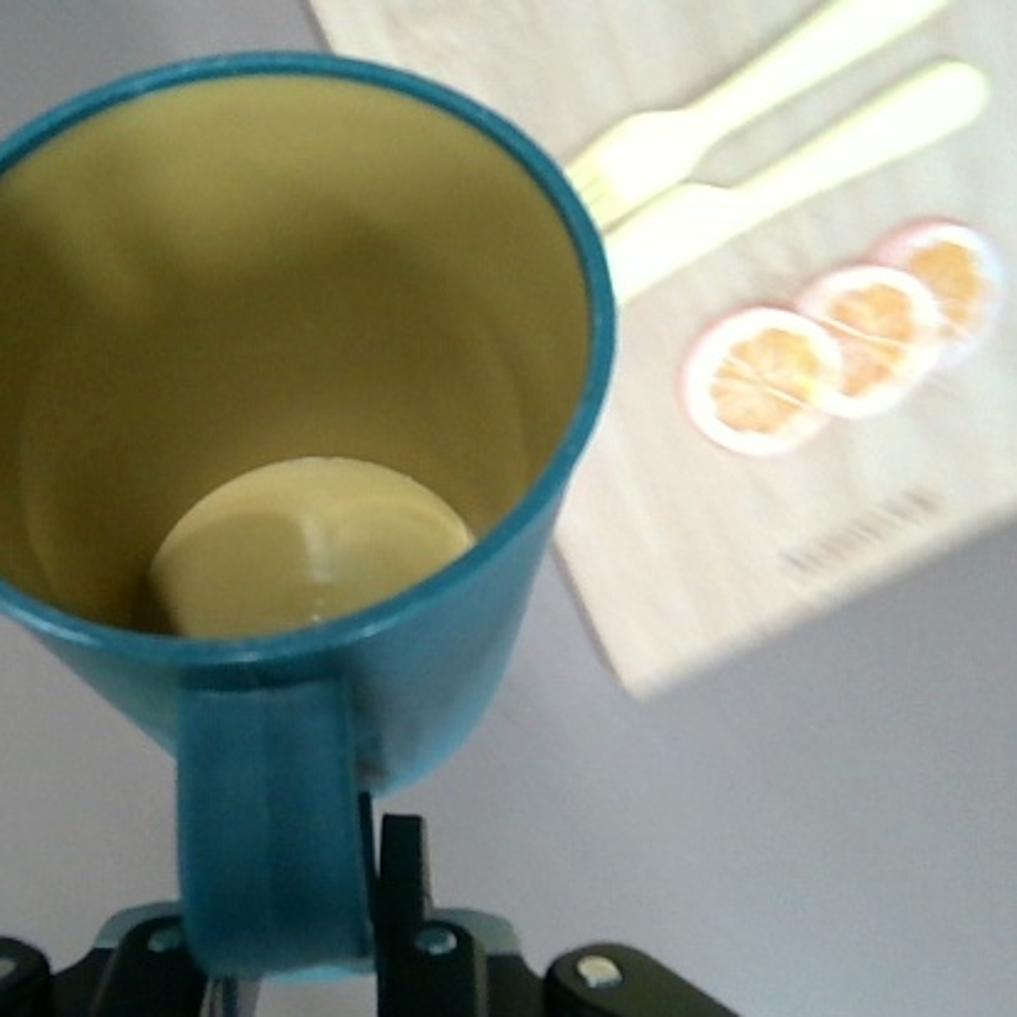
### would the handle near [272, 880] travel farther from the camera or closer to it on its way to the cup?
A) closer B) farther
B

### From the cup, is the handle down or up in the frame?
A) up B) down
B

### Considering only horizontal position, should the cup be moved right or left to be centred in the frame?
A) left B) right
B

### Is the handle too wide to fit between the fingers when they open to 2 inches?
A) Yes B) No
B

